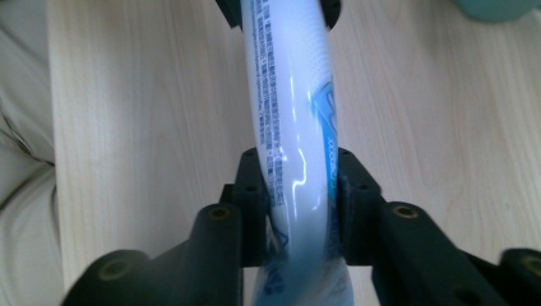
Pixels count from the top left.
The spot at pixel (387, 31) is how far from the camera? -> Around 190mm
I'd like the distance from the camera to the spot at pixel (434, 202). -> Around 175mm
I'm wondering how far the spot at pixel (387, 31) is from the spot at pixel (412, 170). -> Around 96mm
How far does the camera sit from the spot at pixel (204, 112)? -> Around 182mm
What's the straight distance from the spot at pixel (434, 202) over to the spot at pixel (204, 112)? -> Around 158mm
